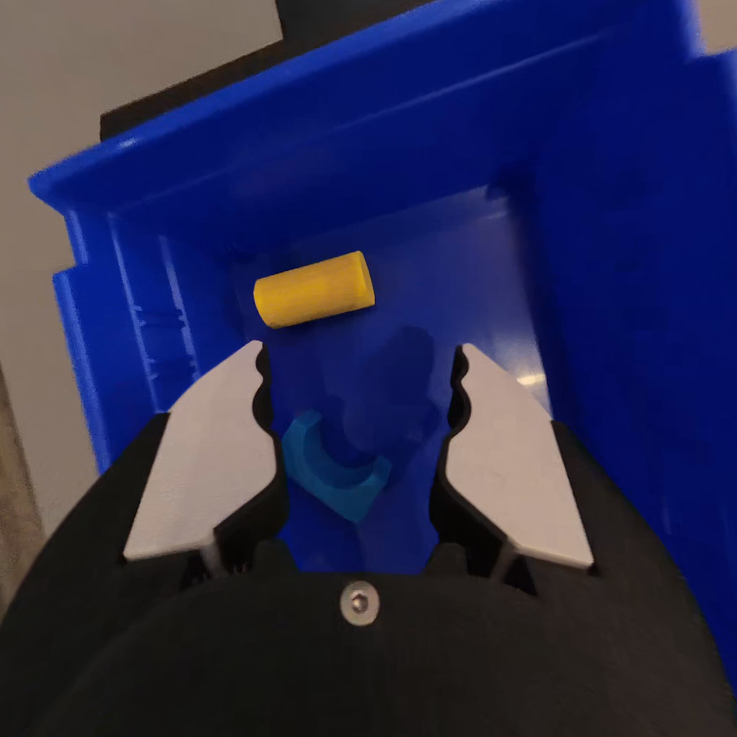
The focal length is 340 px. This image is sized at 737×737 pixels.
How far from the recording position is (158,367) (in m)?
0.151

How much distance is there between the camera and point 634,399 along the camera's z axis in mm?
141

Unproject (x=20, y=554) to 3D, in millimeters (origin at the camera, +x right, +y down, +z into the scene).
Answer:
(-1271, 678, 1229)

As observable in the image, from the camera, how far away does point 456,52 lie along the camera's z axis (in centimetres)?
10.3

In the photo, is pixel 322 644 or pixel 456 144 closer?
pixel 322 644

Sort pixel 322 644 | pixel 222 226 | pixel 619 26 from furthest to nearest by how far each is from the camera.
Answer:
pixel 222 226 > pixel 619 26 > pixel 322 644

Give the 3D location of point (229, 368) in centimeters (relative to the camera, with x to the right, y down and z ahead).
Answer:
(-4.4, 0.0, 10.6)

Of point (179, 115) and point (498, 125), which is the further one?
point (498, 125)

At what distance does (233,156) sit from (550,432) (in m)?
0.143

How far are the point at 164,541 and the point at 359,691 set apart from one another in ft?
0.133

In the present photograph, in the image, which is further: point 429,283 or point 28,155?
point 28,155

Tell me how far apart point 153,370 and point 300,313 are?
0.074 meters

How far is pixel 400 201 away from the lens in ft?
0.608

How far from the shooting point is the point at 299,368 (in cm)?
21.4

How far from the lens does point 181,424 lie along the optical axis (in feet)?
0.278

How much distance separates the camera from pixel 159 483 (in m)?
0.070

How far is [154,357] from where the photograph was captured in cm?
15.0

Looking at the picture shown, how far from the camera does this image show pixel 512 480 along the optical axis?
2.90 inches

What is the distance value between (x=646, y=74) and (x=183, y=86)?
0.246 m

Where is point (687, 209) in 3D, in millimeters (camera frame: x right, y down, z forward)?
(94, -47, 101)

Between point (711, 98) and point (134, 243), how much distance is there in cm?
20.4

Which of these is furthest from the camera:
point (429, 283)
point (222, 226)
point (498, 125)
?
point (429, 283)

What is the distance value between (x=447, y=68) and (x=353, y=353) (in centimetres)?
13.7
